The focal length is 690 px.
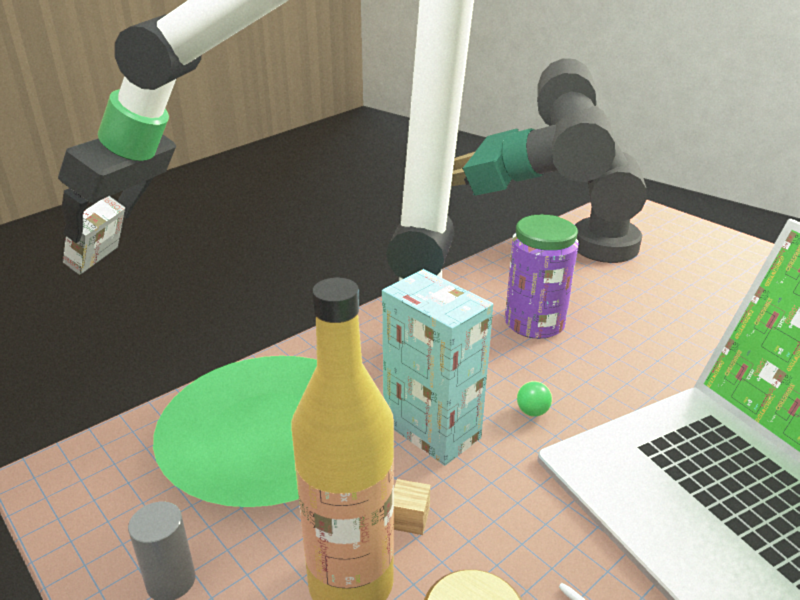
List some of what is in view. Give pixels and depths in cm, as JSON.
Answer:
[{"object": "box", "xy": [435, 363], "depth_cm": 67.6}, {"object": "plate", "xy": [235, 432], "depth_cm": 76.9}]

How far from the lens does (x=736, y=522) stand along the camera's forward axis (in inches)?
25.78

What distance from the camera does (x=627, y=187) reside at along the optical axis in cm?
104.7

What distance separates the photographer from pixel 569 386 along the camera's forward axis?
0.85m

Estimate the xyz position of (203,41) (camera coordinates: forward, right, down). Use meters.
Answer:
(0.731, -0.207, -0.273)

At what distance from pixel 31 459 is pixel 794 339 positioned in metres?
0.82

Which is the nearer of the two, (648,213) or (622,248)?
(622,248)

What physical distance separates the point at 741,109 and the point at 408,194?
3039 mm

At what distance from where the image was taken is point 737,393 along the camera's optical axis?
78.3 centimetres

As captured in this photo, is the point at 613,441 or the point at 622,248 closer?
the point at 613,441

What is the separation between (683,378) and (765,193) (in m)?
2.89

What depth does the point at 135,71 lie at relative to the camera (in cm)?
75.1

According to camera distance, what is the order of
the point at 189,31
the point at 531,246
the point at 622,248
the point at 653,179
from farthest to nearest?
the point at 653,179 > the point at 622,248 > the point at 531,246 > the point at 189,31

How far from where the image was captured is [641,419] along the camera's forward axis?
2.552 feet

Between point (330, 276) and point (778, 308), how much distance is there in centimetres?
214.5

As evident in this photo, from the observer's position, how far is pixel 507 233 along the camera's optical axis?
10.216ft

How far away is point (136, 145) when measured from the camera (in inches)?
31.70

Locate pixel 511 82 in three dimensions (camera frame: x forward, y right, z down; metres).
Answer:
(3.957, 0.637, -1.242)
